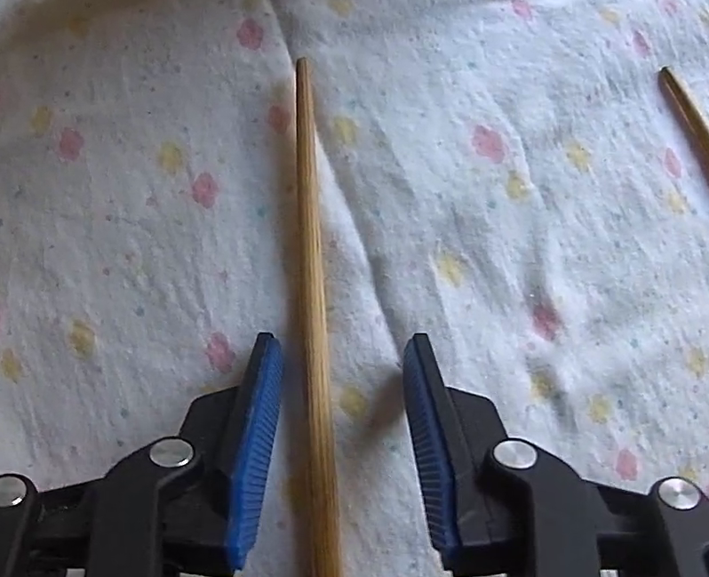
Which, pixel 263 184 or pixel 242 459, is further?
pixel 263 184

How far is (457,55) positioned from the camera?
14.7 centimetres

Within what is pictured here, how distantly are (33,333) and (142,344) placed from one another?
0.032 meters

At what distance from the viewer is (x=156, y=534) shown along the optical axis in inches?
2.52

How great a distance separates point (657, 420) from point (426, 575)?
0.075m

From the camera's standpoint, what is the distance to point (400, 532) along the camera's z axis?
12.6 centimetres

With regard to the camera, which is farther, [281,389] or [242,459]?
[281,389]

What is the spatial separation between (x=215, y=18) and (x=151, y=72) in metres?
0.025

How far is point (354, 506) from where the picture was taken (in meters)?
0.126

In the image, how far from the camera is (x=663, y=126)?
0.488 feet

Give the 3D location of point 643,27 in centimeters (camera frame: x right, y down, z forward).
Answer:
(10.1, -8.6, 15.3)

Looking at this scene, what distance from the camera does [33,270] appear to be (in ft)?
0.423

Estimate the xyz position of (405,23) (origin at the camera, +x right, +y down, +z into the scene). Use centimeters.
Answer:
(1.6, -7.7, 14.7)

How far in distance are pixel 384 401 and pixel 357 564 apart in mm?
43

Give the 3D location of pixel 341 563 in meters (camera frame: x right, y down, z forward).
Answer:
(-0.003, 0.068, 0.124)

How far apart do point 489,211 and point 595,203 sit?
3.3 cm

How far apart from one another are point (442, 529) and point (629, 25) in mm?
166

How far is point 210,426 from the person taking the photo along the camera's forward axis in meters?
0.090

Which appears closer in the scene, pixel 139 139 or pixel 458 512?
pixel 458 512

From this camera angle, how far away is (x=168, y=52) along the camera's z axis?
0.141 metres

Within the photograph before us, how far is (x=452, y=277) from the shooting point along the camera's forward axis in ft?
0.448
